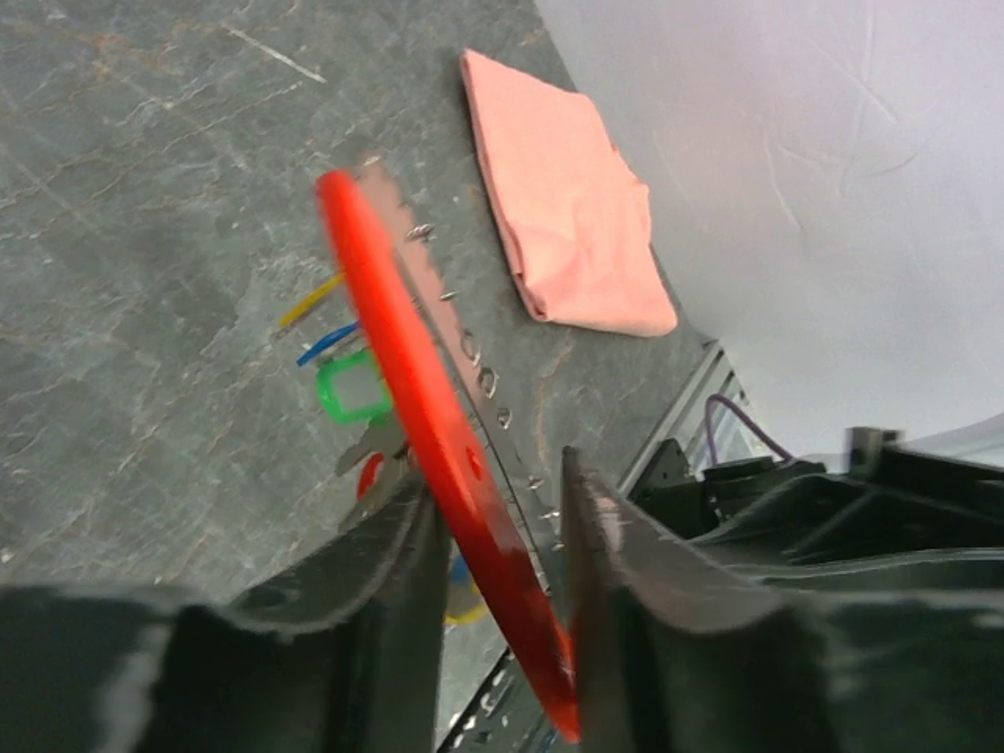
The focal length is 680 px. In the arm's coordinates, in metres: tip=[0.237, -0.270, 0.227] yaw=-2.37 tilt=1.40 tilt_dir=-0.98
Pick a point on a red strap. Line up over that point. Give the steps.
Red strap: pixel (411, 392)
Where the gripper would land: (141, 577)
Gap right in the image ~ -0.044 m, after correcting for the viewing angle (in raw pixels, the point is right of the landing spot)
Gap up in the image ~ -0.005 m, after correcting for the viewing angle (in raw pixels, the point is above the landing spot)
Image right, in the arm's axes = (cos(yaw), sin(yaw)) = (cos(-2.37), sin(-2.37)) = (-0.717, -0.697)
Image up, in the arm's axes = (-sin(yaw), cos(yaw)) = (0.697, -0.717)
Move = gap right * image right + gap up * image up = -0.044 * (-0.717, -0.697) + (-0.005) * (0.697, -0.717) = (0.028, 0.034) m
Target = tip + move = (0.237, -0.270) + (0.028, 0.034) = (0.265, -0.236) m
Length of the move = sqrt(0.028**2 + 0.034**2) = 0.044 m
Lined up before the move (within 0.02 m)? 0.044 >= 0.02, so no
